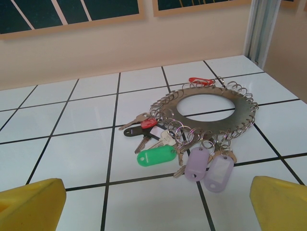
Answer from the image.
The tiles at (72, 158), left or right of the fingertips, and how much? With respect to the gripper tips, the lateral displacement of the tiles at (72, 158) is 4.3 inches to the left.
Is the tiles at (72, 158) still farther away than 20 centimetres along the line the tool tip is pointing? No.
